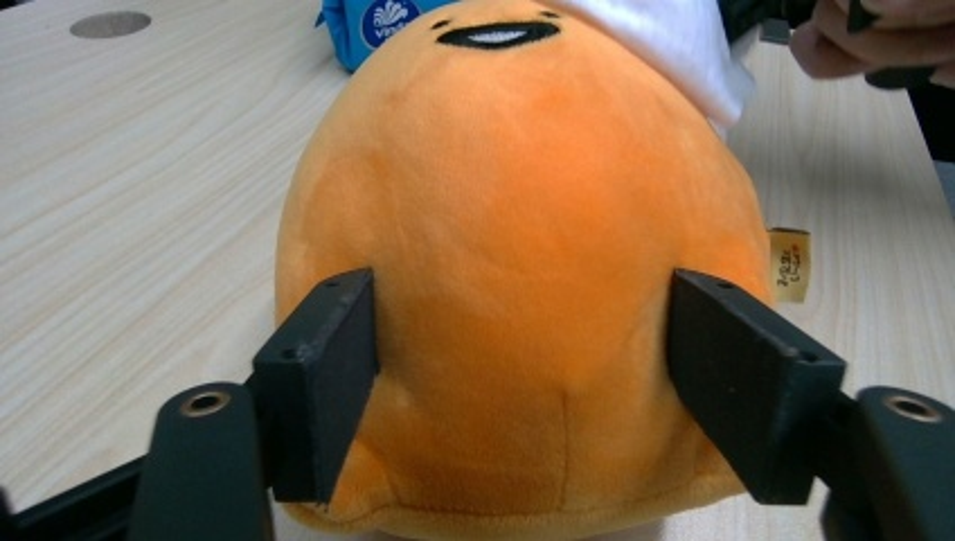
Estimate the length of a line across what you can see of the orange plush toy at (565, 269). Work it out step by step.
Physical size ≈ 10.2 cm
Edges: (278, 269), (766, 269)
Size in pixels = 766 - 278 = 488 px
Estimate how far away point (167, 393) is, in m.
0.154
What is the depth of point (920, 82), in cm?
19.9
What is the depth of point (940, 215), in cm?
23.3
